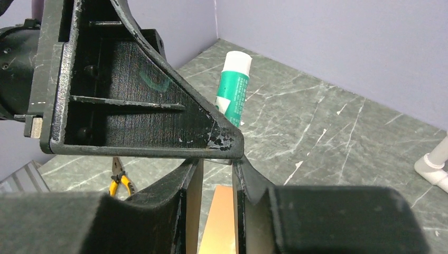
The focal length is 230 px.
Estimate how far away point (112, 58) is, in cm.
11.9
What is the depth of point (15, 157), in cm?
56.5
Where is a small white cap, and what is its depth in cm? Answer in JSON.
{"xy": [238, 60], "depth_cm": 15.0}
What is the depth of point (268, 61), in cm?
75.9
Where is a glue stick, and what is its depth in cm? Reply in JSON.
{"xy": [231, 94], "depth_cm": 14.5}
